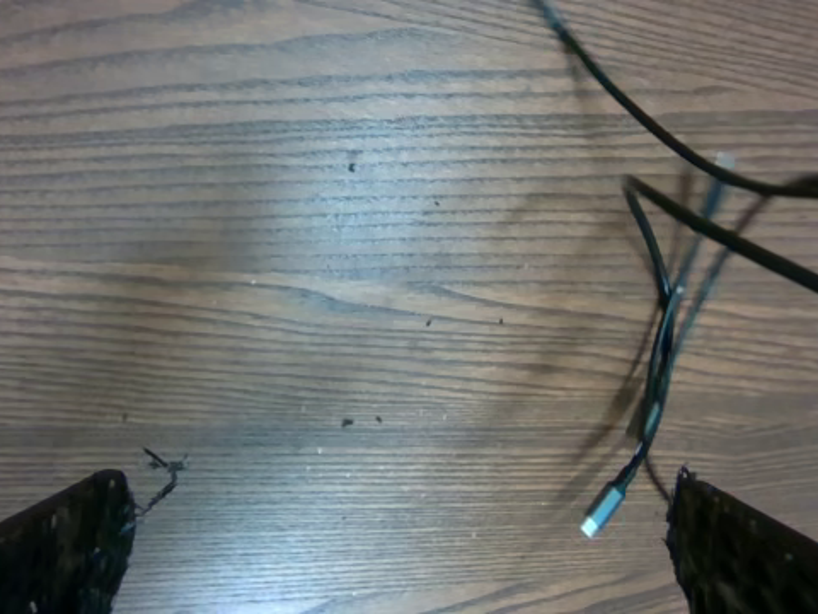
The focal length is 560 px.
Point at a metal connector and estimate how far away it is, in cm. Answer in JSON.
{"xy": [609, 500], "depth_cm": 31.6}
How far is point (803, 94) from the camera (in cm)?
31.6
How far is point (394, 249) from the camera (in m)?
0.268
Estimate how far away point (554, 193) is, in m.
0.285
